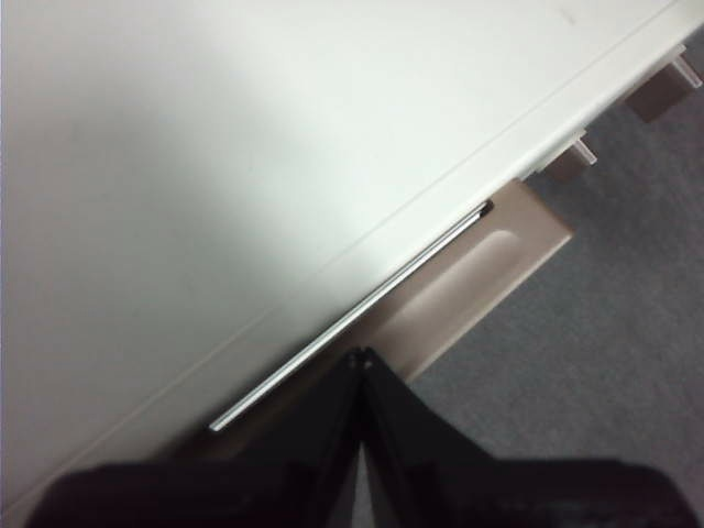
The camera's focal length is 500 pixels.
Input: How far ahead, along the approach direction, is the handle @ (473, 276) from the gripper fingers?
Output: Looks like 0.036 m.
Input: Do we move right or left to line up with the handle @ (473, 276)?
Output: Right for the handle @ (473, 276).
